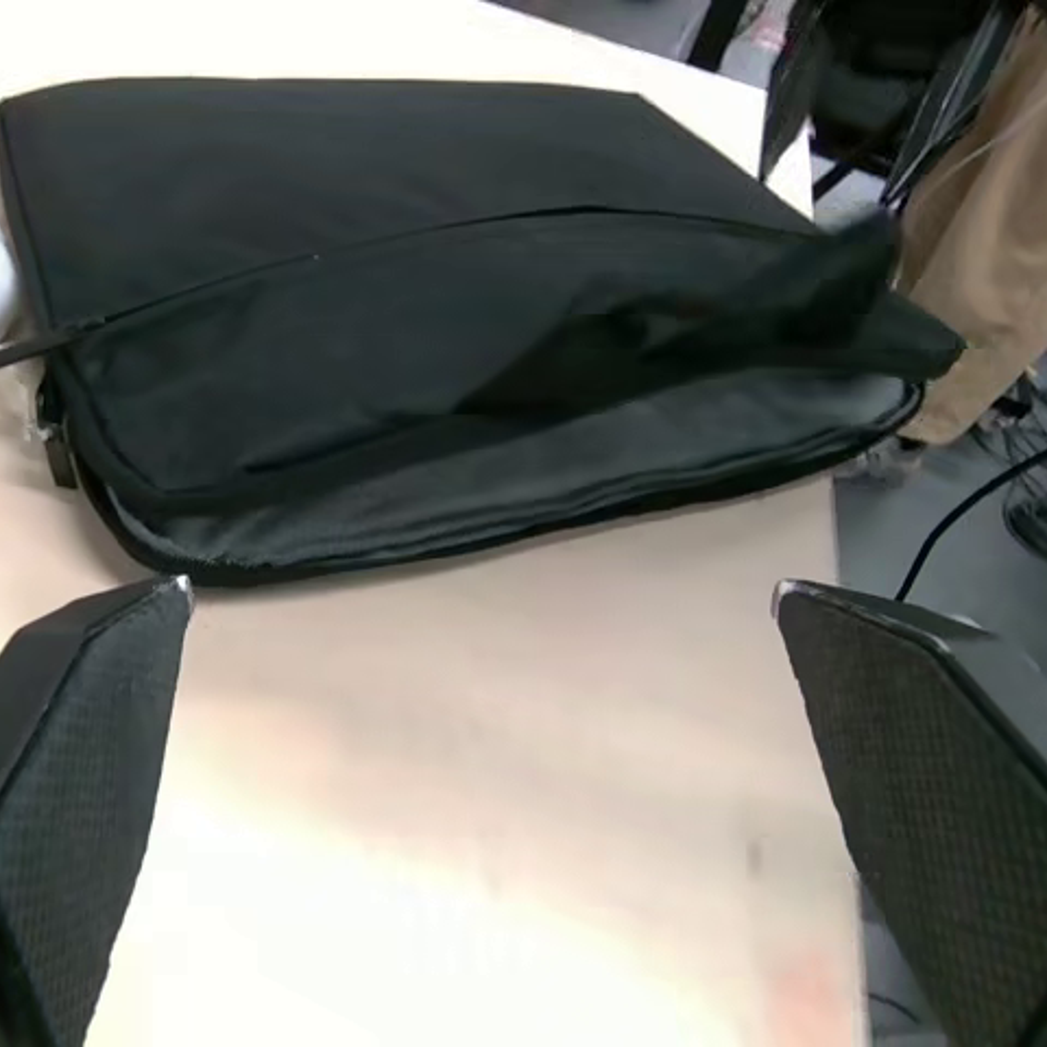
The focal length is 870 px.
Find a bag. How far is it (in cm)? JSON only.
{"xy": [365, 326], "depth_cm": 29.3}
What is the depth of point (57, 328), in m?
0.283
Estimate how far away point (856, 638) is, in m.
0.086
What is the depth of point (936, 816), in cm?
7.2
